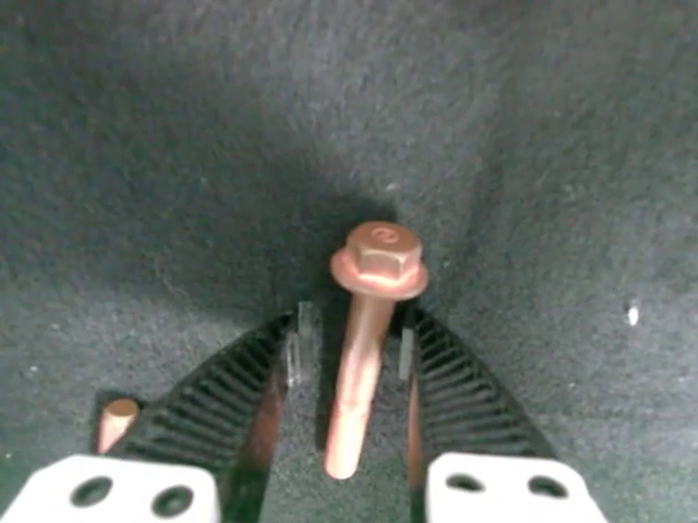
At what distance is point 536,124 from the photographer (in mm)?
104

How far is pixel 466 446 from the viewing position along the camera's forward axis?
0.082 metres

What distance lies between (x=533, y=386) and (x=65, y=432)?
0.139 metres

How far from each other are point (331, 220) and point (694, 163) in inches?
3.16

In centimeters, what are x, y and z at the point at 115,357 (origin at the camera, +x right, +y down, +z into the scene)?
(-6.5, 2.6, 13.7)

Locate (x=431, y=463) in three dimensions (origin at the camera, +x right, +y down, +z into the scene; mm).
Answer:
(13, 32, 78)

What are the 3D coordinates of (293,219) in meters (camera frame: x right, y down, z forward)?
(-0.013, -0.010, 0.117)

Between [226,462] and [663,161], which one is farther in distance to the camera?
[663,161]

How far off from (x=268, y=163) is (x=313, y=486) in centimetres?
10.7

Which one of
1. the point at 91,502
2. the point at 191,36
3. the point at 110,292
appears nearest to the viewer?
the point at 91,502

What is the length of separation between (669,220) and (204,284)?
0.112m

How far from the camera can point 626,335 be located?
127mm

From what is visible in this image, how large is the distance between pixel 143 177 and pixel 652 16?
110mm

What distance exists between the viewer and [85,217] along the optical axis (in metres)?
0.118

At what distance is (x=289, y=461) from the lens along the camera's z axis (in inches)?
6.10

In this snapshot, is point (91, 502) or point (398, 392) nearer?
point (91, 502)

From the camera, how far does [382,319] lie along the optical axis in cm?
11.9

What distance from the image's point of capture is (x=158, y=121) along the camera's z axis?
0.107m

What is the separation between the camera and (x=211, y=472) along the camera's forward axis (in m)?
0.081

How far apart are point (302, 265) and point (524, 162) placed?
57 mm

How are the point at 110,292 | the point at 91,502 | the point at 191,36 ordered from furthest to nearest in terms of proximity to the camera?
the point at 110,292
the point at 191,36
the point at 91,502

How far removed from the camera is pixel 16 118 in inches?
4.25

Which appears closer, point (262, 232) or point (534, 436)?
point (534, 436)
